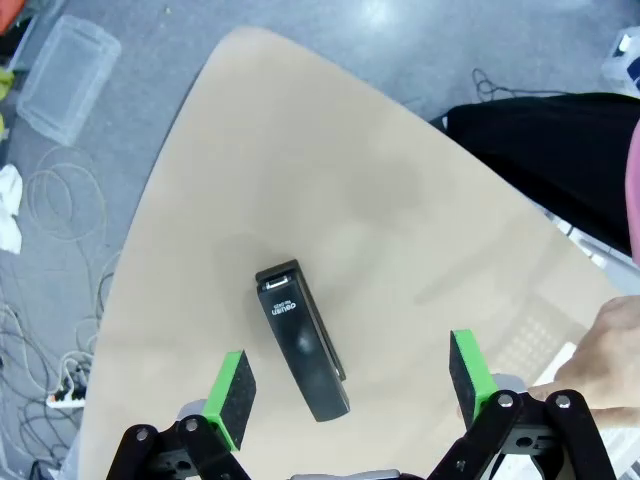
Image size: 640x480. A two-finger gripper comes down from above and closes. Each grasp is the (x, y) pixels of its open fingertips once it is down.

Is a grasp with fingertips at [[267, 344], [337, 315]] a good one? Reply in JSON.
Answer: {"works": true}

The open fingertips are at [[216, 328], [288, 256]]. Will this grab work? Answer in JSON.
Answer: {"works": false, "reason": "off_balance"}

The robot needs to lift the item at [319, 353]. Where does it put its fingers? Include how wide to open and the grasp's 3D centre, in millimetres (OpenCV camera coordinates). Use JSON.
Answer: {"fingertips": [[272, 350], [337, 325]], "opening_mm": 51, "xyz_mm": [-12, 67, 258]}

